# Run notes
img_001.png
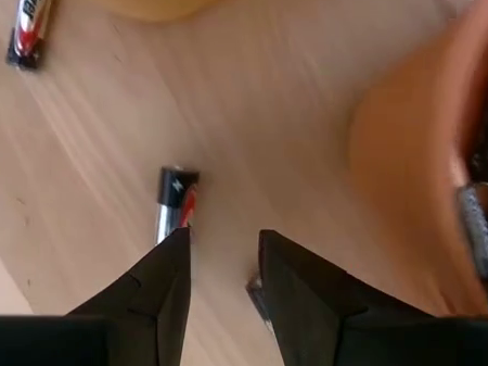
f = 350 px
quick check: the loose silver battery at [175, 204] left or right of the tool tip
left

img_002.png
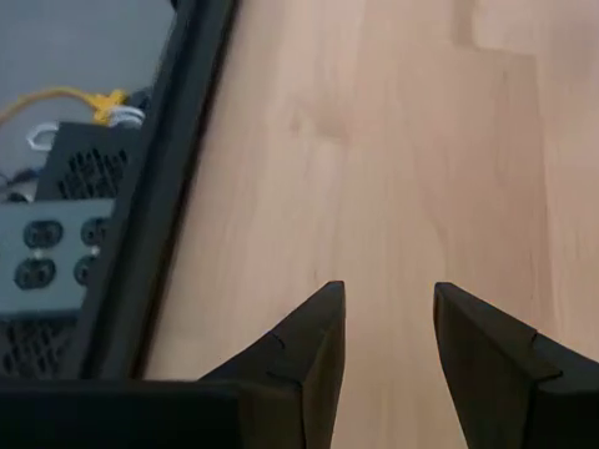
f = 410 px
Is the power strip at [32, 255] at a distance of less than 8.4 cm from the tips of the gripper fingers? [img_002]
No

